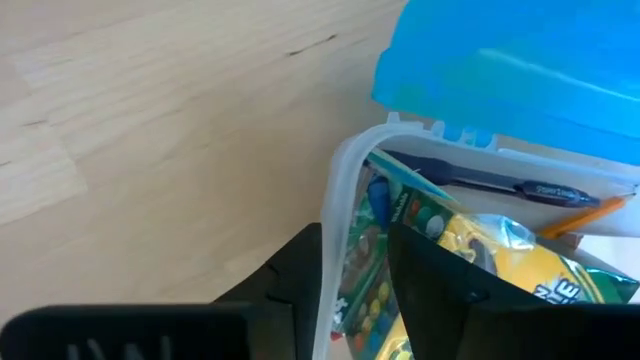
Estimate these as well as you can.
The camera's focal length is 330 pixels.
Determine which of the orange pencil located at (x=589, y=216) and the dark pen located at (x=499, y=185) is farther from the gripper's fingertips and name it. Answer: orange pencil
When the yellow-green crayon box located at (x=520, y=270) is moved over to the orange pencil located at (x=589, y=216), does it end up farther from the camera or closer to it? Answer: farther
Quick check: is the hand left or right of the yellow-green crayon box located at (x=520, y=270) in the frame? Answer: left
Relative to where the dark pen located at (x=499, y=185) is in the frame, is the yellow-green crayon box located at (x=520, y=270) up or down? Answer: down
